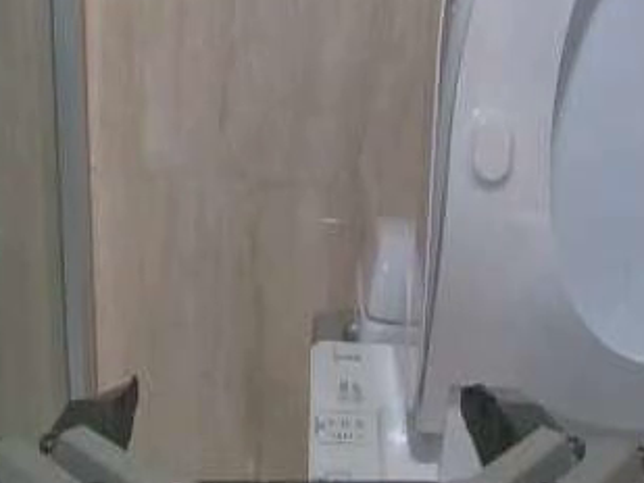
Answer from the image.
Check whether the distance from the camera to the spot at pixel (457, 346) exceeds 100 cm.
no
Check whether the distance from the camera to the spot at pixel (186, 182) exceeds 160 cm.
no
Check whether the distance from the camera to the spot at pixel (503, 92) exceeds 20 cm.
yes
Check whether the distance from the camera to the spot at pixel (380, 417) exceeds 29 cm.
yes
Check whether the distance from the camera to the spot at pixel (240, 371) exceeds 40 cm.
yes
